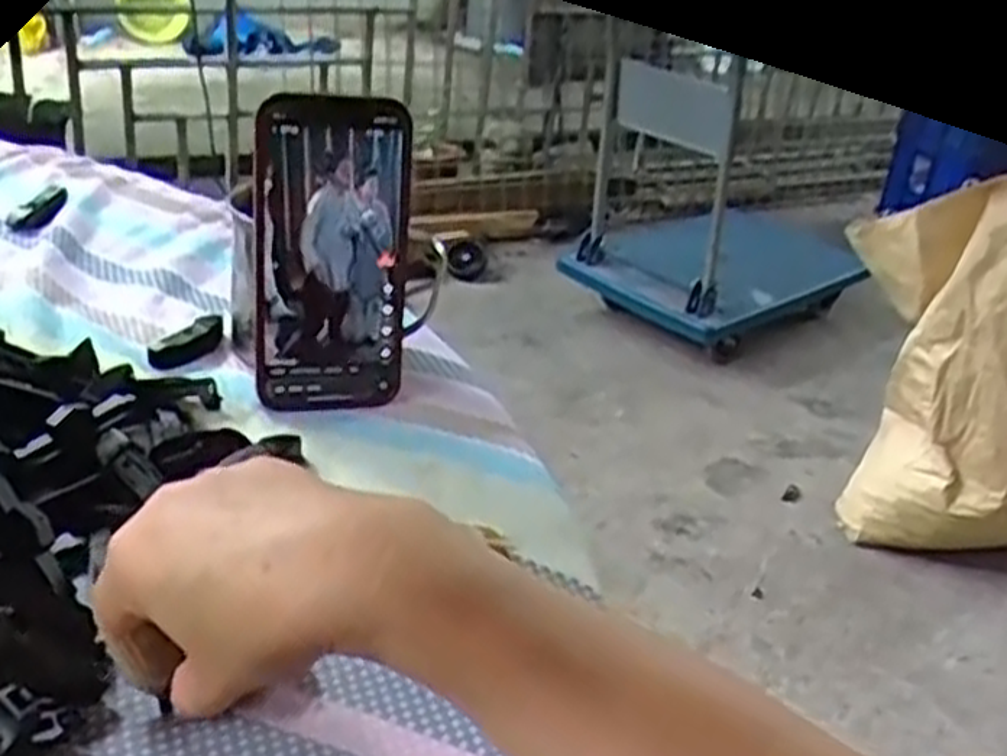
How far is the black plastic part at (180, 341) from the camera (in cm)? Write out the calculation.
Edges: (148, 363), (223, 320)
Actual size across the line of sight ≈ 4.7 cm
Size in pixels = √((223 - 148)² + (363 - 320)²) = 86 px
Focal length ≈ 1030 px
Depth = focal length · actual size / size in pixels = 1030 · 4.7 / 86 = 56.3 cm
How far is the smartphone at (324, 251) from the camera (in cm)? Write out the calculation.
Edges: (334, 95), (324, 409)
Actual size across the line of sight ≈ 15.8 cm
Size in pixels = √((334 - 324)² + (409 - 95)²) = 314 px
Depth = focal length · actual size / size in pixels = 1030 · 15.8 / 314 = 51.8 cm
